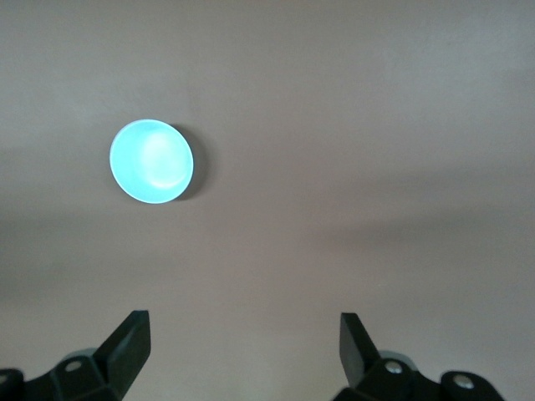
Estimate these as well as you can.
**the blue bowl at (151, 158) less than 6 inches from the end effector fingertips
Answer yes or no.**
No

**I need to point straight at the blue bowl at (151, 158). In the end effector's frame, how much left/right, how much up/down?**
Left: 6.6 inches and up: 3.4 inches

